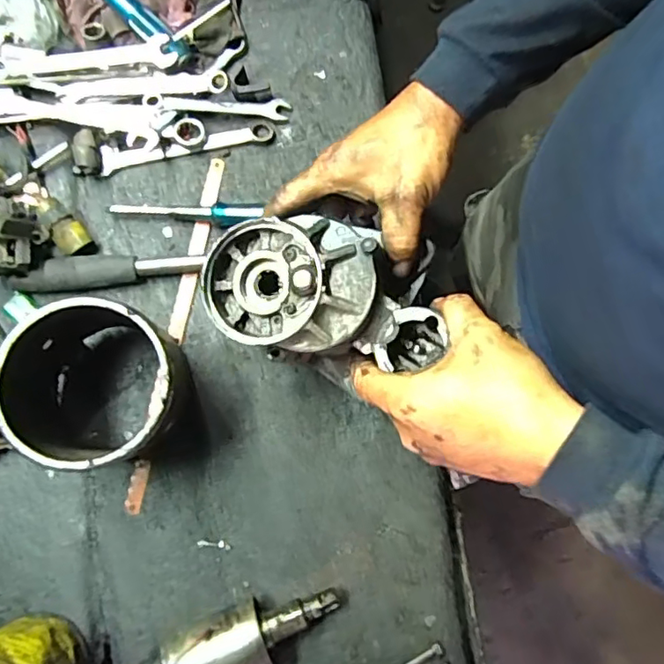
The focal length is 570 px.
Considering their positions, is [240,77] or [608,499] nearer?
[608,499]

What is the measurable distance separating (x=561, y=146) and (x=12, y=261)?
41.1cm

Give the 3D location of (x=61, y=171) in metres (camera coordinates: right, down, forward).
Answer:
(-0.245, -0.146, 0.508)

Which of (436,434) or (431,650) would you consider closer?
(436,434)

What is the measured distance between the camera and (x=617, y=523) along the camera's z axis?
0.290 m

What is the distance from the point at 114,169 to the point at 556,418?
426 mm

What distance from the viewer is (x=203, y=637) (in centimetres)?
41.3

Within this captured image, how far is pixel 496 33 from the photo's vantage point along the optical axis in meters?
0.344

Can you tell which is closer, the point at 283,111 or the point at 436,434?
the point at 436,434

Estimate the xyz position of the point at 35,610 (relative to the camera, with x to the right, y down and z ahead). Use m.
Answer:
(-0.226, 0.211, 0.450)

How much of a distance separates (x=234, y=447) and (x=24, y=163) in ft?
1.028

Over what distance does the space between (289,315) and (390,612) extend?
25.9cm

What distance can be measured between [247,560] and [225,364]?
157 mm

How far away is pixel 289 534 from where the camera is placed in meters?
0.474

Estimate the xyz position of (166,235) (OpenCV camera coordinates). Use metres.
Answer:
(-0.148, -0.087, 0.504)

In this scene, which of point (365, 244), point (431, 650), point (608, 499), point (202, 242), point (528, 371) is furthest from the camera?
point (202, 242)

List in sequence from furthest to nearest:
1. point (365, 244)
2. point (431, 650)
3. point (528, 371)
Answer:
point (431, 650), point (365, 244), point (528, 371)

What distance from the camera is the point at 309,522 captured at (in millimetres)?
475

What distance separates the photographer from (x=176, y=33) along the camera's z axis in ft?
1.612

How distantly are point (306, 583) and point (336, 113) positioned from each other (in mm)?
406

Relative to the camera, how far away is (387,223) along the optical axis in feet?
1.236

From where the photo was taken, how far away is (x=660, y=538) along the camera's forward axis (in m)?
0.284

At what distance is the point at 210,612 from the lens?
0.459 metres
